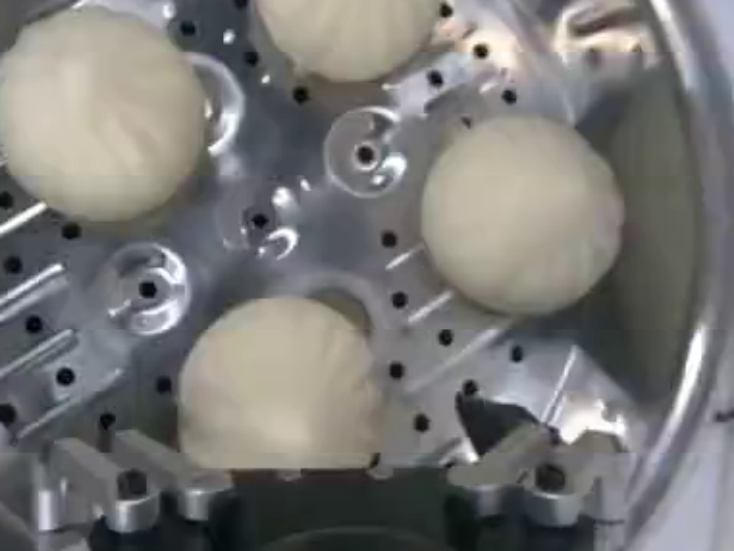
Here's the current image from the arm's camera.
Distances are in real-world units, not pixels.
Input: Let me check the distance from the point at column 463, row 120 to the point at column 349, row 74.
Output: 5.4 centimetres
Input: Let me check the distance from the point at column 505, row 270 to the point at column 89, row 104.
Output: 15.3 centimetres
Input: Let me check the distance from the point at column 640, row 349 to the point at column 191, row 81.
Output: 18.3 centimetres
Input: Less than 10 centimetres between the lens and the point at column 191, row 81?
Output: No
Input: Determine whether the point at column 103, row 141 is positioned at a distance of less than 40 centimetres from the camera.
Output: Yes
